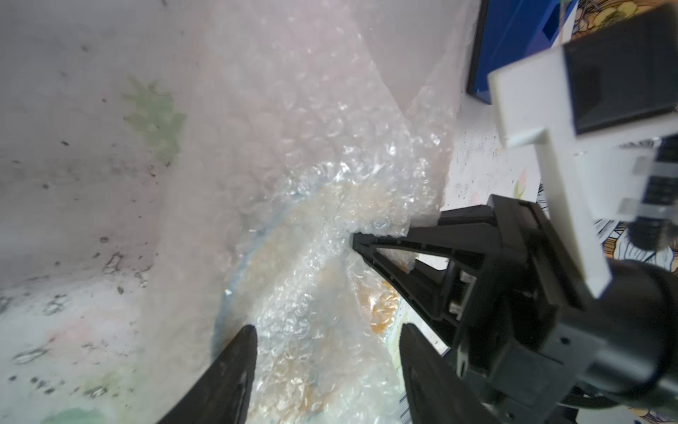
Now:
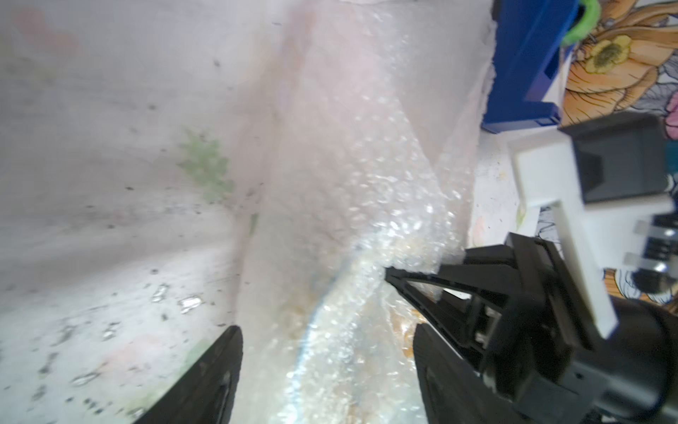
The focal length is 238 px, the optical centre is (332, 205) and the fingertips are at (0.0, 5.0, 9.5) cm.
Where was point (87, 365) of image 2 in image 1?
[31, 340]
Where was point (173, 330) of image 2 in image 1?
[132, 304]
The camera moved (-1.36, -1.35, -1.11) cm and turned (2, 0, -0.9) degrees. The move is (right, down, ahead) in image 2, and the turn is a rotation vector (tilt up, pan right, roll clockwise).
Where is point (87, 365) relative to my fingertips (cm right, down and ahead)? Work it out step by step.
Same point in image 1: (31, 340)
Lens distortion: small
With the camera's turn undone = (31, 340) rotated by (-2, 0, 0.9) degrees = (23, 346)
Parallax in x = 23 - 87 = -64 px
Pixels from centre = 23 - 332 = -309 px
Depth = (focal length * move right - pixels from centre * move ahead) / parallax = (238 * (-1.36) - (-309) * (-1.11)) / (-64) = (-323.68 - 342.99) / (-64) = -666.67 / (-64) = 10.4 cm
Right of the camera ≈ -10.7 cm
Down from the camera ≈ 6.6 cm
From the fingertips = (right, down, depth) - fingertips = (-10.7, 6.6, 10.4) - (0.0, 5.0, 9.5) = (-10.7, 1.6, 0.9) cm
Between the fingers? no
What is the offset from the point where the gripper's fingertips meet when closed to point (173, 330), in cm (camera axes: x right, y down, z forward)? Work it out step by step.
Same point in image 1: (132, 304)
Lens distortion: small
With the camera's turn undone = (132, 304) rotated by (-2, 0, 0.9) degrees = (127, 311)
Parallax in x = 127 - 173 = -46 px
Pixels from centre = 127 - 332 = -205 px
Depth = (focal length * move right - pixels from centre * move ahead) / parallax = (238 * (-1.36) - (-205) * (-1.11)) / (-46) = (-323.68 - 227.55) / (-46) = -551.23 / (-46) = 12.0 cm
Right of the camera ≈ -8.0 cm
Down from the camera ≈ 5.9 cm
From the fingertips = (right, down, depth) - fingertips = (-8.0, 5.9, 12.0) - (0.0, 5.0, 9.5) = (-8.0, 0.9, 2.5) cm
Between the fingers? no
